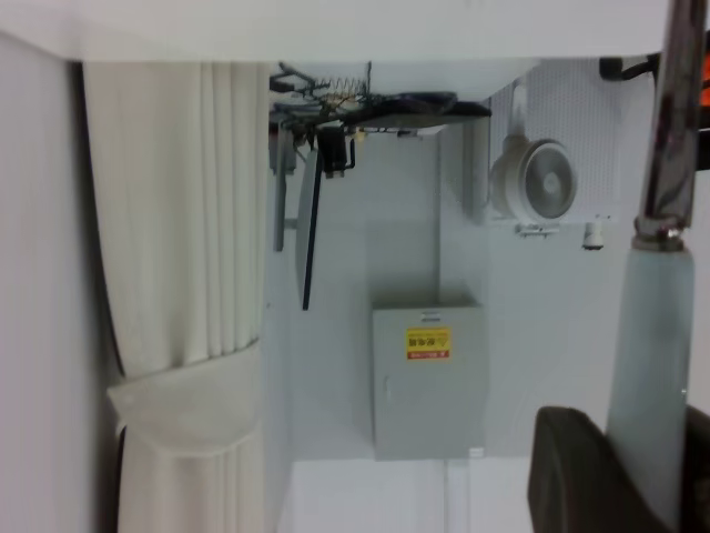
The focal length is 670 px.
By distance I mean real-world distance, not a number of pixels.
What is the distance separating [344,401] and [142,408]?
158.5 cm

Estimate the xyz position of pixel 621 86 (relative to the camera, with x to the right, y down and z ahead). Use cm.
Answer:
(76.8, -52.5, 191.8)

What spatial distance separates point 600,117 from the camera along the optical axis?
1909mm

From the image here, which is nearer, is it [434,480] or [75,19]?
[75,19]

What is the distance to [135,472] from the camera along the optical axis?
677 mm

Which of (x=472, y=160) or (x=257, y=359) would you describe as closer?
(x=257, y=359)

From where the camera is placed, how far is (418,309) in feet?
6.967

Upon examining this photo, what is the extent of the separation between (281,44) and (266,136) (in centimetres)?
17.1

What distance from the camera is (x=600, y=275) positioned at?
2.116 metres

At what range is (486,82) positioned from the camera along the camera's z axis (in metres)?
1.062

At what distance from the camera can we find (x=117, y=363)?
2.256ft

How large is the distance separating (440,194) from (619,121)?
542 mm

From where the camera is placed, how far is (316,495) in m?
2.263

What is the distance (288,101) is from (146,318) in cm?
62.2

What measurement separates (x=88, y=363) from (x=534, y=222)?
1.358 metres

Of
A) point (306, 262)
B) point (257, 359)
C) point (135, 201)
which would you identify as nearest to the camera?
point (135, 201)

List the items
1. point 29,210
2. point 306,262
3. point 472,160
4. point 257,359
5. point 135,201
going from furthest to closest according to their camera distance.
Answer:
point 472,160 → point 306,262 → point 257,359 → point 135,201 → point 29,210

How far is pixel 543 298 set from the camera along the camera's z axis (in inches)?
84.05

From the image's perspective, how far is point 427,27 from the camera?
499mm

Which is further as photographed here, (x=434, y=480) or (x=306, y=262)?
(x=434, y=480)

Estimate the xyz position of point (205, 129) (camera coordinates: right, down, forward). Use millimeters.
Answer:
(-134, -134, 633)

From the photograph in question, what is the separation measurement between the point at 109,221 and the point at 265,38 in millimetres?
227

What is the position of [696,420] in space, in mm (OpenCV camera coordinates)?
(59, 25, 117)
